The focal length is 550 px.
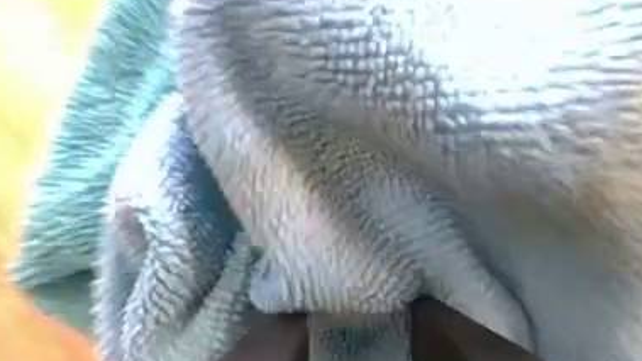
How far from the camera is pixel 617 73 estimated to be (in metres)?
0.081

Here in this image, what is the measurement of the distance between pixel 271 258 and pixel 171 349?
2.5 cm

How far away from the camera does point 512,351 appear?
7.9cm

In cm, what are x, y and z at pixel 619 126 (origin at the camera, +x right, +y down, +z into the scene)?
(4.3, -0.8, 8.0)

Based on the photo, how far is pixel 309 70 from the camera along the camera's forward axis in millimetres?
84

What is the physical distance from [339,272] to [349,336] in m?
0.016

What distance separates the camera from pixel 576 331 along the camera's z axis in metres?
0.094

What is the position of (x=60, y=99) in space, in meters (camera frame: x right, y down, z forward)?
(-0.111, -0.034, 0.235)

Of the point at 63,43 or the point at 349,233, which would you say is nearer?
the point at 349,233

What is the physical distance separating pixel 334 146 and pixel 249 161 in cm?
1.4

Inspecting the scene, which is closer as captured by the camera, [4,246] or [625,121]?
[625,121]

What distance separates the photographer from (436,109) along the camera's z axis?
0.265 ft

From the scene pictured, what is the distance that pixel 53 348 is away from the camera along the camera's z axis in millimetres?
215

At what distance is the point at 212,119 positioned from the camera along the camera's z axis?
0.090 metres

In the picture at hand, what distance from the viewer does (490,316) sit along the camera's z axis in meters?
0.094

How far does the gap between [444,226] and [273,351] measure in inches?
1.38
